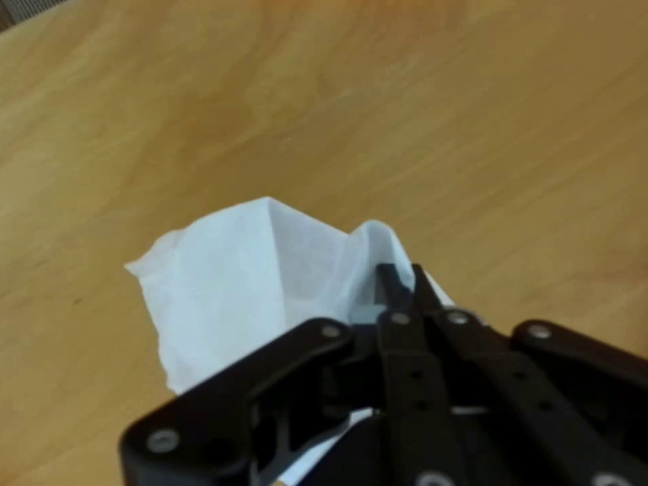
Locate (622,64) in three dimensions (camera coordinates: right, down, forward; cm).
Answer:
(12.2, -7.3, 20.7)

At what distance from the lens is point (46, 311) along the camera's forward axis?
184 millimetres

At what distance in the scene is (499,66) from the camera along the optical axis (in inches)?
7.72

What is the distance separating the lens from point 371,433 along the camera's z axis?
0.09m

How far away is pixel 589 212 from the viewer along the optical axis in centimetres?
22.1

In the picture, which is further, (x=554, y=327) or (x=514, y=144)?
(x=514, y=144)

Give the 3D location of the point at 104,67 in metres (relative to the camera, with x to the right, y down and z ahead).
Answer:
(-0.075, -0.060, 0.168)

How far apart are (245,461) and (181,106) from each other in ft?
0.43

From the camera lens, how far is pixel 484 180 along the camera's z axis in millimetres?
207

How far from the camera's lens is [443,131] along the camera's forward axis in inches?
7.80

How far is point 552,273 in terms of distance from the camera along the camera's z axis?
0.23 m

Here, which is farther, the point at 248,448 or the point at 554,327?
the point at 554,327

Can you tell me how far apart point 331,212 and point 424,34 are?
2.95 inches

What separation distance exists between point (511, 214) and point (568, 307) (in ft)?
0.18

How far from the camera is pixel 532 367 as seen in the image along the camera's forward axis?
102 millimetres

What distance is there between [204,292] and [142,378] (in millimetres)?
48

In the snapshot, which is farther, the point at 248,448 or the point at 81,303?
the point at 81,303

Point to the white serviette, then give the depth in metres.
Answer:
[223, 283], 0.184 metres
